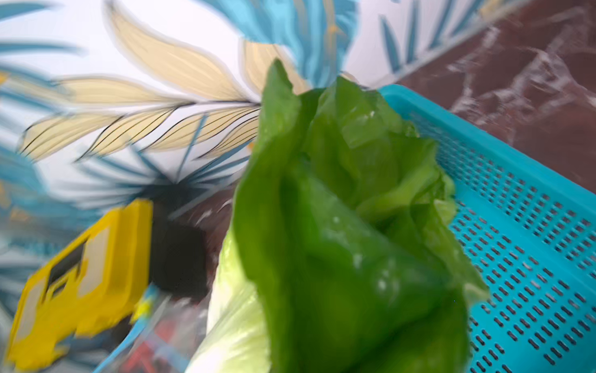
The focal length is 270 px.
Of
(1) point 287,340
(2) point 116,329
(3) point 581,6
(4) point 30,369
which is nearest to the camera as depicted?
(1) point 287,340

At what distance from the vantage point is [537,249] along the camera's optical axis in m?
0.291

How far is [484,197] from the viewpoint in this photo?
0.323 meters

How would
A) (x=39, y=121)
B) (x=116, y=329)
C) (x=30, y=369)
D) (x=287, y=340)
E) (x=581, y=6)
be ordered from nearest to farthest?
(x=287, y=340)
(x=581, y=6)
(x=39, y=121)
(x=116, y=329)
(x=30, y=369)

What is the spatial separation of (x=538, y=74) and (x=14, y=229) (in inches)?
40.83

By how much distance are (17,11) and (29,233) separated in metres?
0.532

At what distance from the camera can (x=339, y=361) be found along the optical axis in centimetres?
7.0

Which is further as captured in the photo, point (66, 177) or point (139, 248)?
point (66, 177)

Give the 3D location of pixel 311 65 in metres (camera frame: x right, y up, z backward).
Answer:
(0.023, 0.195, -0.462)

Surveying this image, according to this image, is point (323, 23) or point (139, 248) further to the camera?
point (139, 248)

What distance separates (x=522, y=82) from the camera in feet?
1.153

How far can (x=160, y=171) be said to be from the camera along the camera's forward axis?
2.016ft

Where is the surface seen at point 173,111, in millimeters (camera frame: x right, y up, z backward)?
(-218, 125, -494)

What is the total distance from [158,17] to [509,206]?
0.489m

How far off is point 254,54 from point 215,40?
2.38 inches

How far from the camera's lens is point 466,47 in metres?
0.414

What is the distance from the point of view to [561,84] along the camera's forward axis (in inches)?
12.76

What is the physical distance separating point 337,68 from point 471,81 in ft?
0.705

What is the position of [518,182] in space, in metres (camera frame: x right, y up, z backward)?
(0.216, 0.004, -0.253)

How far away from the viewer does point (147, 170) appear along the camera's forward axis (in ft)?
1.982

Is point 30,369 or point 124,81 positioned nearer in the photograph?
point 124,81

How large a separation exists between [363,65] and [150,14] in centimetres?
33.3

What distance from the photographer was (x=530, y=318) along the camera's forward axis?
280 mm
